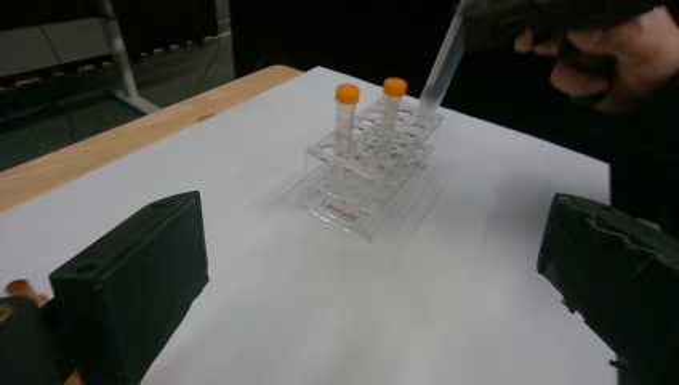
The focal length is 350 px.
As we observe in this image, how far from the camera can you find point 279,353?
24.3cm

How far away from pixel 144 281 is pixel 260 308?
0.708ft

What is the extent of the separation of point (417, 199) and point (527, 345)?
6.83 inches

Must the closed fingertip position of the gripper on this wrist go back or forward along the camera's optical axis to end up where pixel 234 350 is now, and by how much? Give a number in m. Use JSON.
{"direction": "forward", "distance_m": 0.127}

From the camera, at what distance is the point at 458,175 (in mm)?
430

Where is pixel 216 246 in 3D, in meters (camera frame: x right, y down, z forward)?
(-0.109, 0.047, 0.309)

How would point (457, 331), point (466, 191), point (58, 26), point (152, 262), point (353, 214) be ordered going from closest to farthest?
point (152, 262)
point (457, 331)
point (353, 214)
point (466, 191)
point (58, 26)

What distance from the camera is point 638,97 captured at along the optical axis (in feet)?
0.867

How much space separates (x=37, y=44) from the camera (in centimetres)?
134.3

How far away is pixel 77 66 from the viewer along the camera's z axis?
1.860 m

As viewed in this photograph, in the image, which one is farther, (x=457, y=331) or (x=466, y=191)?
(x=466, y=191)

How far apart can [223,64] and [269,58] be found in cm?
82.8

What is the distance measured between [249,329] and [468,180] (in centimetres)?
30.4

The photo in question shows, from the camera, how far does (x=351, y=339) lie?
10.07 inches

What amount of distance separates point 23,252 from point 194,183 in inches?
5.83

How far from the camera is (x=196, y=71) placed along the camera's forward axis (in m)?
2.085

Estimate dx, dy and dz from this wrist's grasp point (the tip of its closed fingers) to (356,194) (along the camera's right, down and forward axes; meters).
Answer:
(0.007, -0.006, 0.226)

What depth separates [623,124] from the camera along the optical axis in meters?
0.289

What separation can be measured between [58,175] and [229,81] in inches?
70.23

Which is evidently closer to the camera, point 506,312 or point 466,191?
point 506,312

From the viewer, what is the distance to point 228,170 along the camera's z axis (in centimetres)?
39.3

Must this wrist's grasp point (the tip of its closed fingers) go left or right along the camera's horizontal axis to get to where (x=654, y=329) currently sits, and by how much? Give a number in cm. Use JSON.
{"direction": "right", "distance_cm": 4.5}

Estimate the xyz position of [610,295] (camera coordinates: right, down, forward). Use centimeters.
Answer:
(5.4, 2.0, 6.8)

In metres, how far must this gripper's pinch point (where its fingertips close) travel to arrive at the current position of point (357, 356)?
0.171

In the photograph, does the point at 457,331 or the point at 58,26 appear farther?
the point at 58,26

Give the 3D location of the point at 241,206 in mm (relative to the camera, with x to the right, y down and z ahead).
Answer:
(-99, 13, 351)

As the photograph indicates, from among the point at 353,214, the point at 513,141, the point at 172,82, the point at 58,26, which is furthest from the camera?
the point at 172,82
